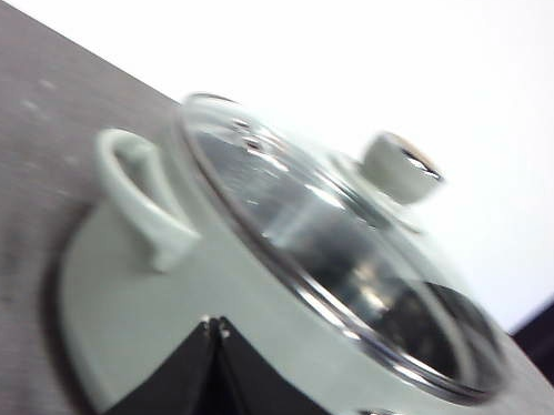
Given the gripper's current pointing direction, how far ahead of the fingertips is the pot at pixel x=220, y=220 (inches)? 3.0 in
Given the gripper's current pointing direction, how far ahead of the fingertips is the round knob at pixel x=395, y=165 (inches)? 5.7 in
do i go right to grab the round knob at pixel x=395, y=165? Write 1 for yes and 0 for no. 1
